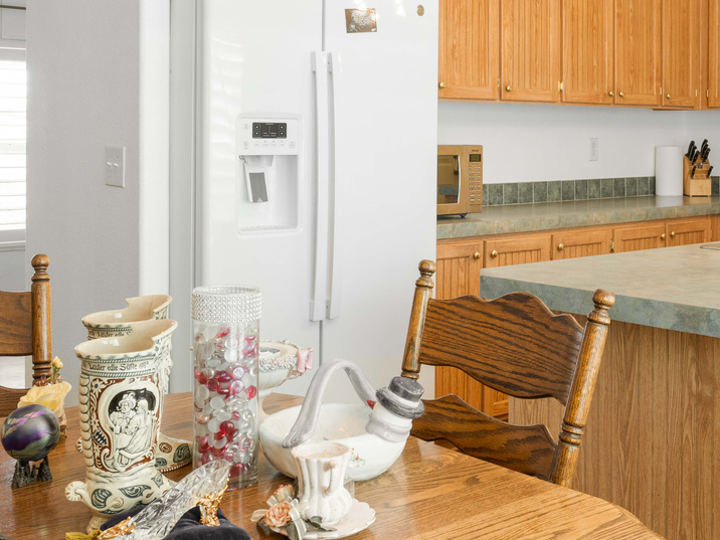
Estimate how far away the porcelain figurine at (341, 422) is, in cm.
135.8
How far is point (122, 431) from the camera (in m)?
1.231
